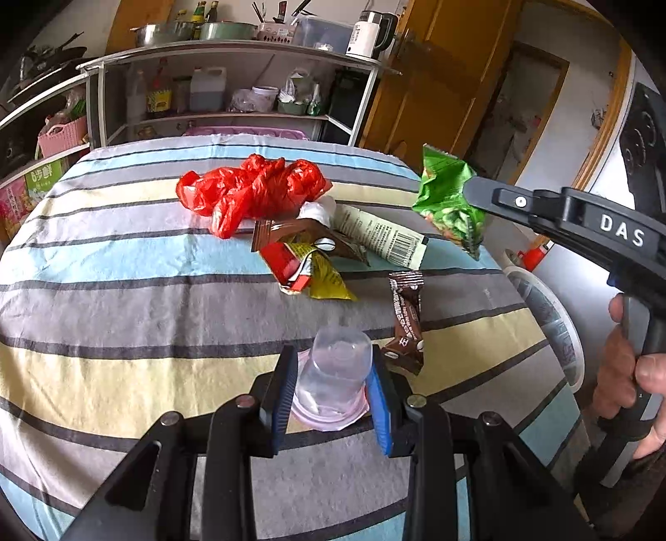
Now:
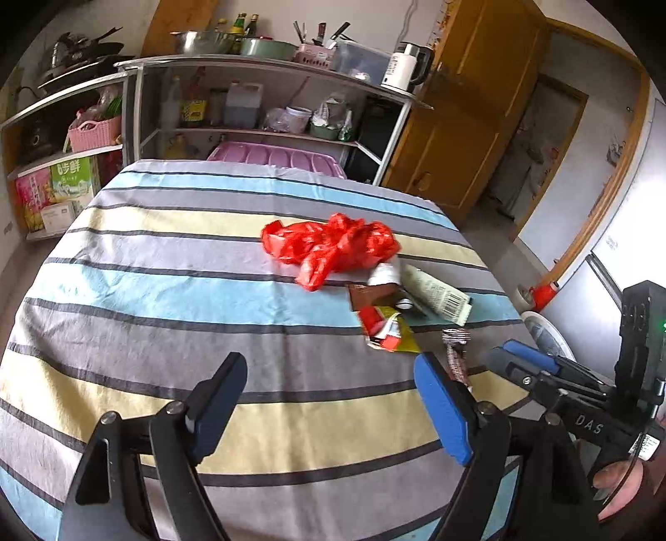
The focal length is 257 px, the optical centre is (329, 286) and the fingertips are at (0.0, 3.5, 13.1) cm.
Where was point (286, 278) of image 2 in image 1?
[202, 230]
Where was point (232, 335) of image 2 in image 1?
[137, 290]
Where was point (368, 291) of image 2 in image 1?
[277, 229]
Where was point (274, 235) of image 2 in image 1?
[188, 186]
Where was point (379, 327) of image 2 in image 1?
[291, 268]
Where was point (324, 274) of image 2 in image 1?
[236, 217]
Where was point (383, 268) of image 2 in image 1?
[307, 207]
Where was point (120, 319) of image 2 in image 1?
[49, 287]
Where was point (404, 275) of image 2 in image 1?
[340, 216]
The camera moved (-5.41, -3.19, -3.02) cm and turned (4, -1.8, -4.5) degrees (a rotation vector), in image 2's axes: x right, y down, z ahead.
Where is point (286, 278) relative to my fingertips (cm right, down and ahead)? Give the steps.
In image 1: (202, 230)
Lens distortion: too large to triangulate
Depth by eye ~ 21.9 cm
Right of the camera = (x - centre x) * depth / focal length = (286 - 329) * 21.9 / 257 = -3.7 cm
Down from the camera = (y - centre y) * depth / focal length = (278 - 286) * 21.9 / 257 = -0.7 cm
Offset = (right, down, depth) - fingertips = (-3.7, -0.7, 21.9) - (0.0, 3.5, 13.1) = (-3.7, -4.2, 8.8) cm
Would closing now pinch that exact spot? no
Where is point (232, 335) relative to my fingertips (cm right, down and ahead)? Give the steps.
In image 1: (137, 290)
Lens distortion: too large to triangulate
Depth by eye ~ 16.6 cm
Right of the camera ~ -6.7 cm
Down from the camera ~ 3.4 cm
Offset = (right, down, depth) - fingertips = (-6.7, 3.4, 16.6) - (0.0, 3.5, 13.1) = (-6.7, -0.1, 3.5) cm
Would closing now pinch that exact spot? no
